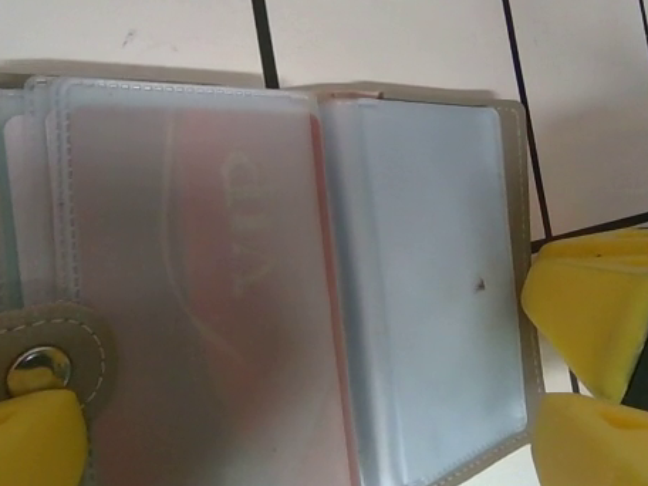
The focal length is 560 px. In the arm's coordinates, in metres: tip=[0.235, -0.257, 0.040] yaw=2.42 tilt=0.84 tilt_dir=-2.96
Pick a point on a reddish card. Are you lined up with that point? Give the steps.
Reddish card: pixel (218, 310)
Going straight down, the gripper lands at: (247, 401)
Error right in the image ≈ -0.007 m
Error up in the image ≈ 0.017 m
Image right, in the arm's axes = (cos(yaw), sin(yaw)) = (cos(2.42), sin(2.42)) = (-0.751, 0.661)
Image up, in the arm's axes = (-sin(yaw), cos(yaw)) = (-0.661, -0.751)
Move = error right × image right + error up × image up = -0.007 × (-0.751, 0.661) + 0.017 × (-0.661, -0.751) = (-0.006, -0.017) m
Target = tip + move = (0.235, -0.257) + (-0.006, -0.017) = (0.229, -0.274) m
Length of the move = √((-0.006)² + (-0.017)²) = 0.018 m
Lined up (within 0.02 m)? 0.018 < 0.02, so yes
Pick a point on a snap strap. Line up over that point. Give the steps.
Snap strap: pixel (41, 367)
Going straight down, the gripper lands at: (247, 401)
Error right in the image ≈ -0.039 m
Error up in the image ≈ 0.008 m
Image right, in the arm's axes = (cos(yaw), sin(yaw)) = (cos(2.42), sin(2.42)) = (-0.751, 0.661)
Image up, in the arm's axes = (-sin(yaw), cos(yaw)) = (-0.661, -0.751)
Move = error right × image right + error up × image up = -0.039 × (-0.751, 0.661) + 0.008 × (-0.661, -0.751) = (0.024, -0.032) m
Target = tip + move = (0.235, -0.257) + (0.024, -0.032) = (0.259, -0.289) m
Length of the move = √(0.024² + (-0.032)²) = 0.040 m
Already lined up (within 0.02 m)? 0.040 ≥ 0.02, so no
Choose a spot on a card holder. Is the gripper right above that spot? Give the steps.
Card holder: pixel (417, 282)
Going straight down, the gripper lands at: (247, 401)
Error right in the image ≈ 0.048 m
Error up in the image ≈ 0.025 m
Image right, in the arm's axes = (cos(yaw), sin(yaw)) = (cos(2.42), sin(2.42)) = (-0.751, 0.661)
Image up, in the arm's axes = (-sin(yaw), cos(yaw)) = (-0.661, -0.751)
Move = error right × image right + error up × image up = 0.048 × (-0.751, 0.661) + 0.025 × (-0.661, -0.751) = (-0.053, 0.013) m
Target = tip + move = (0.235, -0.257) + (-0.053, 0.013) = (0.182, -0.244) m
Length of the move = √((-0.053)² + 0.013²) = 0.055 m
Lined up (within 0.02 m)? 0.055 ≥ 0.02, so no
